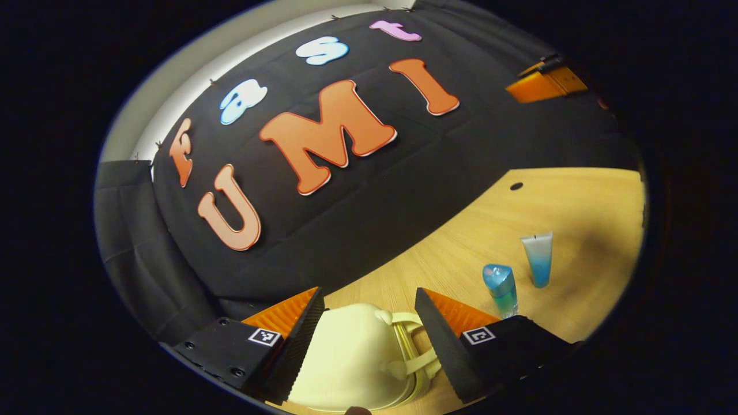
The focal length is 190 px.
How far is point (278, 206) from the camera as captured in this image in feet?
1.916

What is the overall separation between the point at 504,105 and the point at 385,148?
615 mm

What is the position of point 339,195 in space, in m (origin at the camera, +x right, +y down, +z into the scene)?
(-0.098, -0.060, 0.609)

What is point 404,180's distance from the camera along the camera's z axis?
2.079 feet

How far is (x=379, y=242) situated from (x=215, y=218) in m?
0.676

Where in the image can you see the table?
[577, 202]

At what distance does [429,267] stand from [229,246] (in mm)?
762

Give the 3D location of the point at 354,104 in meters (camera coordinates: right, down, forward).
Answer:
(-0.049, -0.415, 0.529)

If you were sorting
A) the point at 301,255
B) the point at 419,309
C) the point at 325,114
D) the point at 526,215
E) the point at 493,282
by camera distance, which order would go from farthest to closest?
the point at 301,255 → the point at 325,114 → the point at 526,215 → the point at 493,282 → the point at 419,309

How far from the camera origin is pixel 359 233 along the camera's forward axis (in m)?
0.654

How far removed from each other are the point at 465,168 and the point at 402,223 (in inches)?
14.20

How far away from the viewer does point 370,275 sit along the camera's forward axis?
2.293ft

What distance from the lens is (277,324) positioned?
7.8 cm

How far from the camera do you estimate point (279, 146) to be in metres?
0.530

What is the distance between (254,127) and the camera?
0.501 meters

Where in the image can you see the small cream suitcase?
(351, 357)

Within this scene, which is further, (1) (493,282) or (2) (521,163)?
(2) (521,163)

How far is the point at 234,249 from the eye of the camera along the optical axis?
23.58 inches

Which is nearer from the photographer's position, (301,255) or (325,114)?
(325,114)
